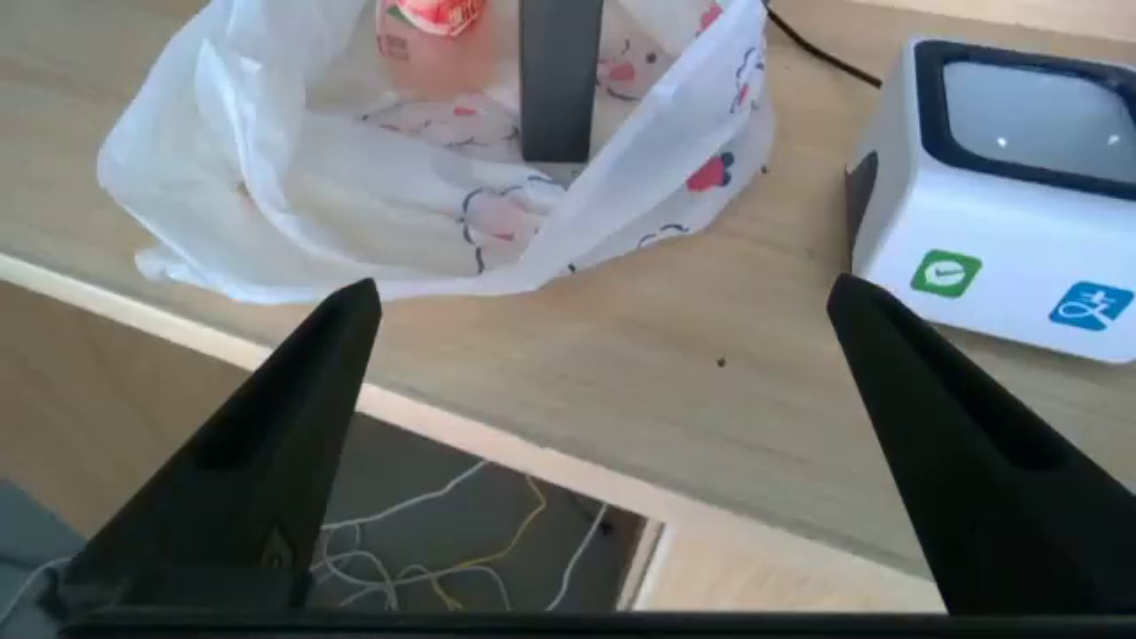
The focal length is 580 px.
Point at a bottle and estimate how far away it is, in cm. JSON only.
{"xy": [435, 32], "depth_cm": 29.6}
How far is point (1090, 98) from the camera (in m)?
0.227
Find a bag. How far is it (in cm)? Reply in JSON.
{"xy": [306, 185], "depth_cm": 22.8}
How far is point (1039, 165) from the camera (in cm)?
20.0
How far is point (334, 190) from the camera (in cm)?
23.7
